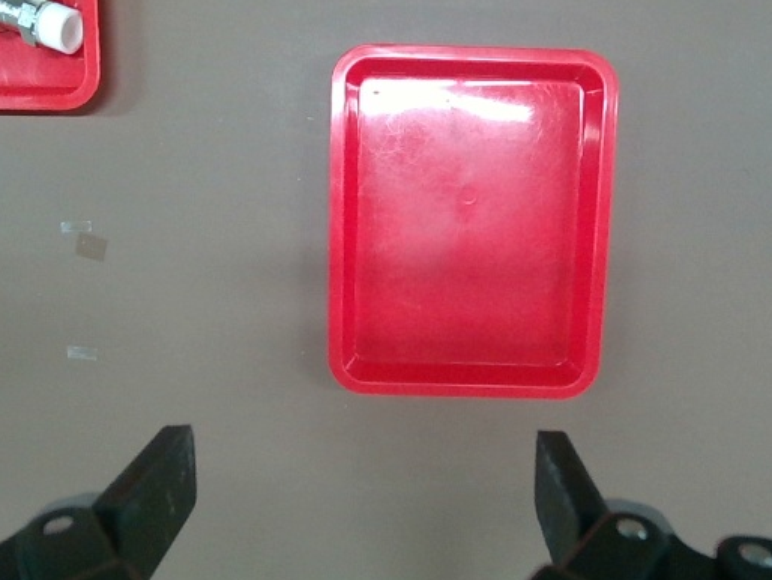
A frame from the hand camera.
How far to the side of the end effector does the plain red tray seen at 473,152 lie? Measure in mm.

right: 77 millimetres

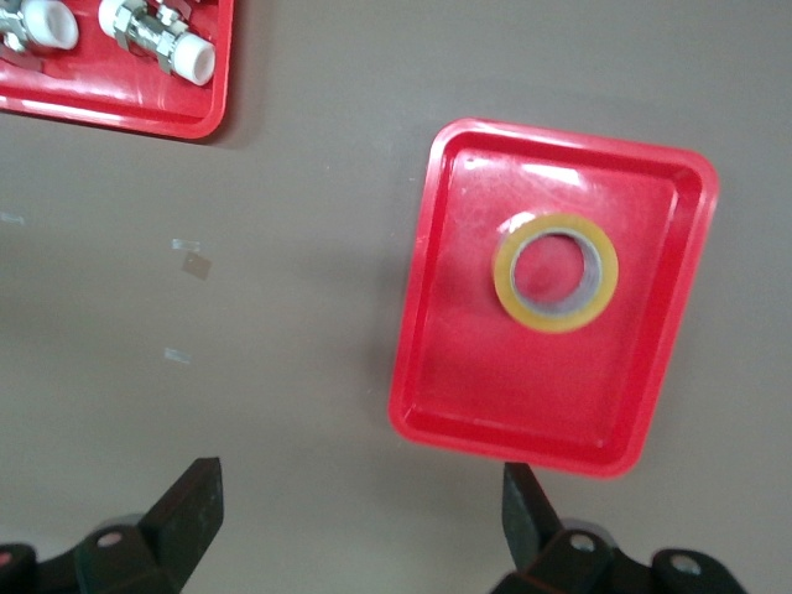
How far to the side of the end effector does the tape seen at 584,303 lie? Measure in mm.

right: 193 millimetres

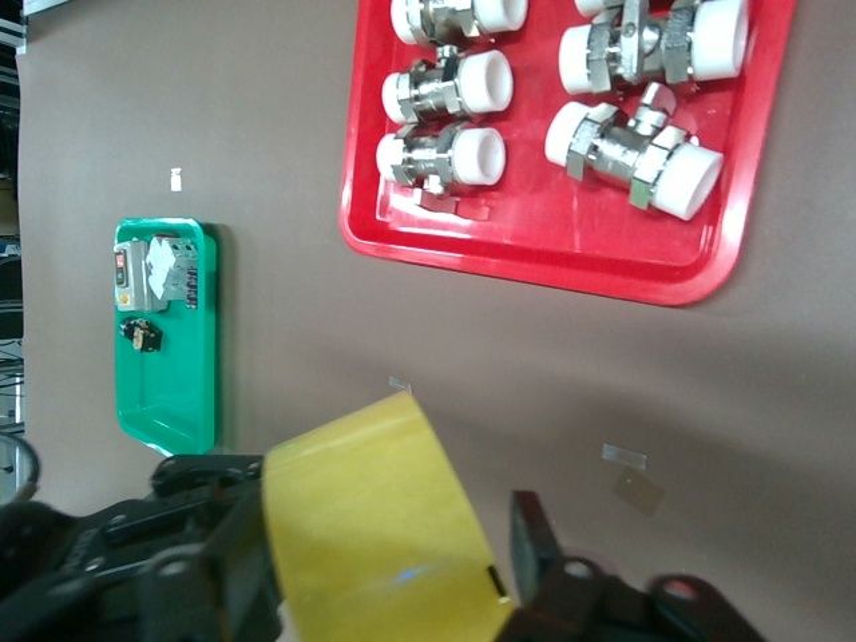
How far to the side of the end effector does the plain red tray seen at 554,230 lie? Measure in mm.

right: 104 millimetres

